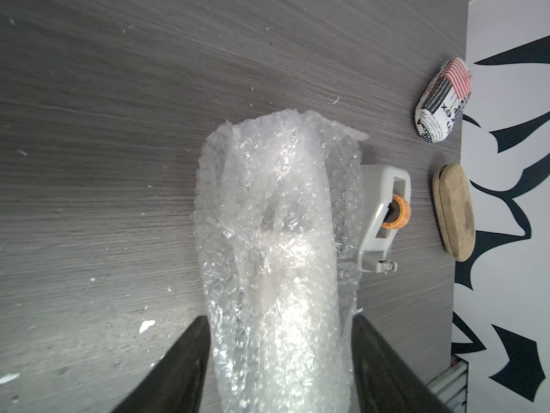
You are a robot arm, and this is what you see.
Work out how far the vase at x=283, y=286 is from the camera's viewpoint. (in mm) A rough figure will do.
146 mm

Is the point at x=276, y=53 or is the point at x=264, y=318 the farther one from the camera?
The point at x=276, y=53

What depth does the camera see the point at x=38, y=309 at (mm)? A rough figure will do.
140 mm

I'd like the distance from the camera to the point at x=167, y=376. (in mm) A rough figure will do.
65 mm

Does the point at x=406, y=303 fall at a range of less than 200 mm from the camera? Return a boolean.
False

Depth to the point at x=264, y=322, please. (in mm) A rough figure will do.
144 mm

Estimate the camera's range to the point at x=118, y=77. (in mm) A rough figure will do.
151 mm

